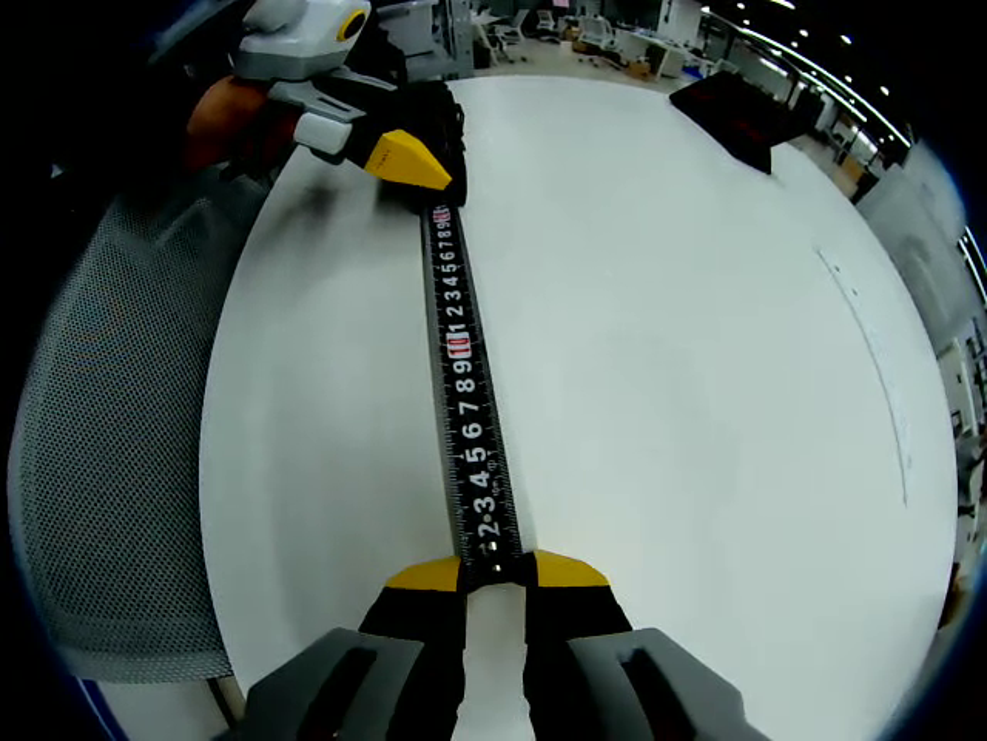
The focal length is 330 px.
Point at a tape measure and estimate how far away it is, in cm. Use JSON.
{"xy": [474, 462], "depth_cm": 11.9}
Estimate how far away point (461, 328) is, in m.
0.144
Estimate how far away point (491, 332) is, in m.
0.161
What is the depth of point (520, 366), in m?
0.155
